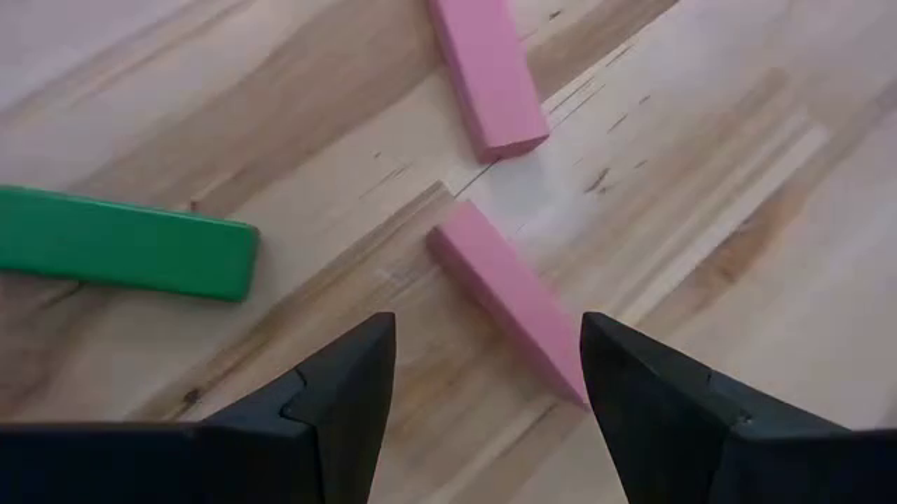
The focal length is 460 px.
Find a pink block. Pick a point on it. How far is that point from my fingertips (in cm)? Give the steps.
Where the fingertips would meet: pixel (493, 335), depth ≈ 11.0 cm
Pink block: pixel (508, 297), depth ≈ 15.5 cm
Ahead = object depth - fingertip depth = 15.5 - 11.0 = 4.5 cm
Right of the fingertips ≈ 0.9 cm
Down from the fingertips ≈ -0.5 cm
Distance = √(ahead² + right² + down²) = √(4.5² + 0.9² + (-0.5)²) = 4.6 cm
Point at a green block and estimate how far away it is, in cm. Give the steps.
Position in the image: (126, 244)
Edges: (119, 286), (131, 204)
Apparent size = √((131 - 119)² + (286 - 204)²) = 83 px
Real size ≈ 2.4 cm
Depth = focal length × real size / apparent size = 460 × 2.4 / 83 = 13.3 cm
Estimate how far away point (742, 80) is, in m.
0.197
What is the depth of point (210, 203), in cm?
14.9
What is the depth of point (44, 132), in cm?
14.1
